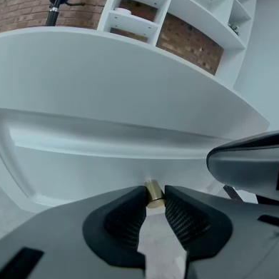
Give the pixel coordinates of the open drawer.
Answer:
[105,89]

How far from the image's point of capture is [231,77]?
629mm

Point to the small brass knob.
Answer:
(153, 192)

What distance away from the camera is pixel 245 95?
74.0cm

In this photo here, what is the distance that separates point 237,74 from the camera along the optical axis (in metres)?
0.573

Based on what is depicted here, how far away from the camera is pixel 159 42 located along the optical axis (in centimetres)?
64.3

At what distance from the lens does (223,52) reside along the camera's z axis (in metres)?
0.642
